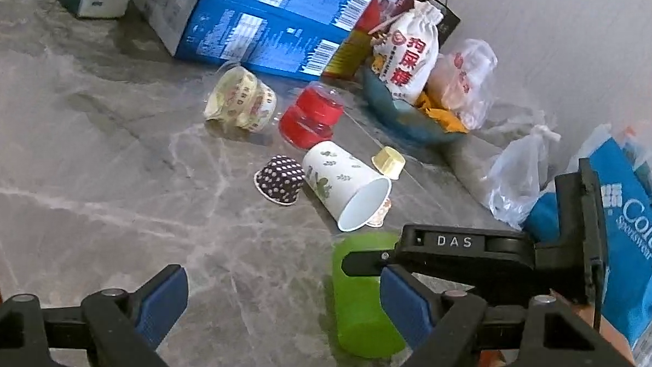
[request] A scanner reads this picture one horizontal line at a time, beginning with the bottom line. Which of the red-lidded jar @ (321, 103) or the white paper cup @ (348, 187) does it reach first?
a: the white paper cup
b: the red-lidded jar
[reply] a
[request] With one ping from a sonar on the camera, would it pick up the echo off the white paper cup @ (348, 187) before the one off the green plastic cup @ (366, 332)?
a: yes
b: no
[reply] b
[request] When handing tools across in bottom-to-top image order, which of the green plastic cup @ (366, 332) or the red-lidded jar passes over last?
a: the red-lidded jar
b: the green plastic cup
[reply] a
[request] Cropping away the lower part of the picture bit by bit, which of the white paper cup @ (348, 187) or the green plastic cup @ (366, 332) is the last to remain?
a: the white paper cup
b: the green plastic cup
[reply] a
